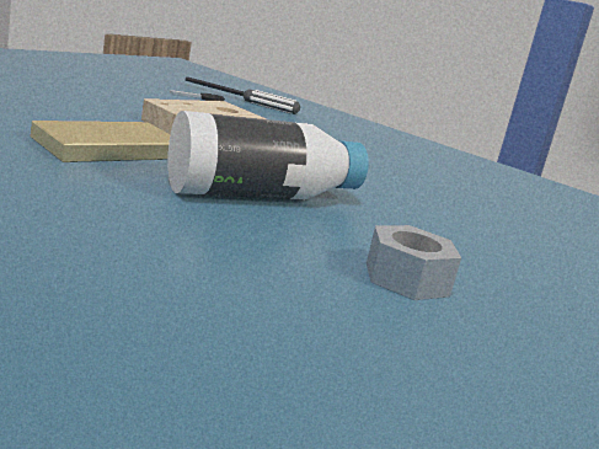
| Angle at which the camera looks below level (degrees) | 20 |
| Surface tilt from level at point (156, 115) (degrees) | 90 |
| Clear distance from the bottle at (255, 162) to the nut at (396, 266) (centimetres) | 7.0 |
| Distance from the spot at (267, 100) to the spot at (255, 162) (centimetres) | 31.6 |
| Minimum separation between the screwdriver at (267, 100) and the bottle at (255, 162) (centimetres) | 24.1 |
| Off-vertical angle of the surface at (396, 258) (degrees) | 0 |
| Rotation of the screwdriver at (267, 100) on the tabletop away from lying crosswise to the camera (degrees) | 21 |
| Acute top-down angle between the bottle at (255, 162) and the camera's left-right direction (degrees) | 24 |
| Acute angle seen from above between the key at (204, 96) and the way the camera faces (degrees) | 71 |
